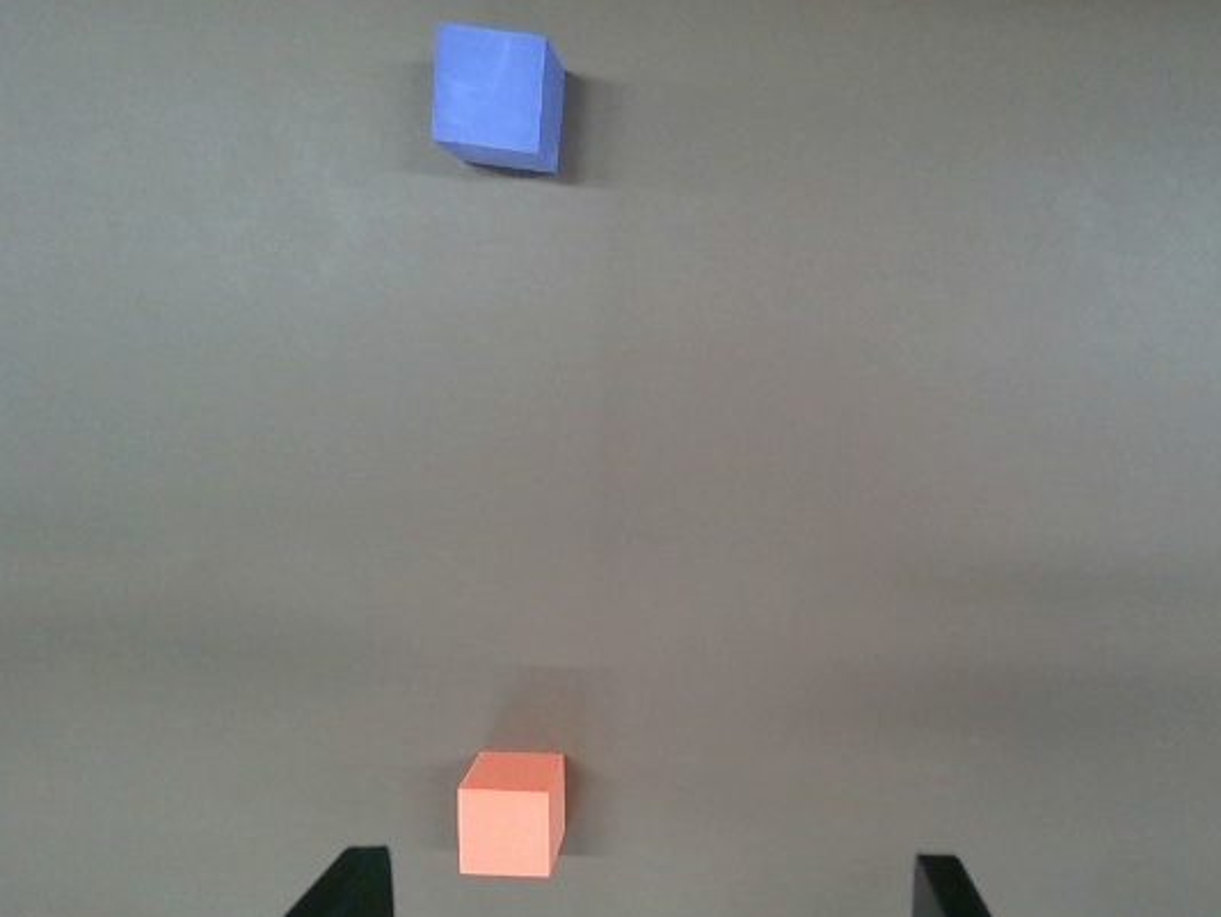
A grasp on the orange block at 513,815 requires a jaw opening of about 0.07 m.
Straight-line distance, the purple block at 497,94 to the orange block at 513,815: 0.44 m.
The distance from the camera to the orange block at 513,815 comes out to 0.58 m.
